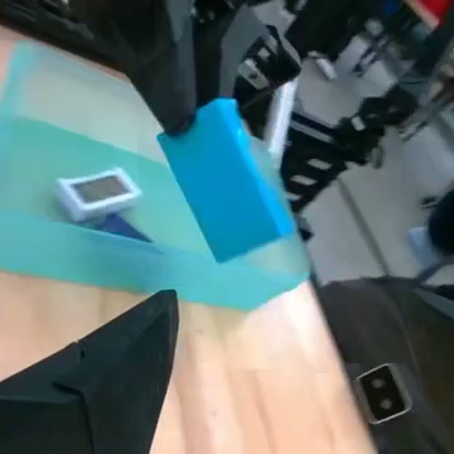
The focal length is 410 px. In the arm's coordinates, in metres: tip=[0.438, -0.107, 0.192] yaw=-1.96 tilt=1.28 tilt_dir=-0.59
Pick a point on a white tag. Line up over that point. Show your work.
White tag: pixel (97, 191)
Going straight down, the gripper lands: below the image
Gap right in the image: about -0.056 m
Gap up in the image: about 0.202 m
Image right, in the arm's axes = (cos(yaw), sin(yaw)) = (cos(-1.96), sin(-1.96)) = (-0.379, -0.925)
Image up, in the arm's axes = (-sin(yaw), cos(yaw)) = (0.925, -0.379)
Move = gap right * image right + gap up * image up = -0.056 * (-0.379, -0.925) + 0.202 * (0.925, -0.379) = (0.208, -0.025) m
Target = tip + move = (0.438, -0.107) + (0.208, -0.025) = (0.646, -0.132) m
Distance to move = sqrt(0.208^2 + (-0.025)^2) = 0.209 m
Lined up before the move (within 0.02 m)? 0.209 >= 0.02, so no
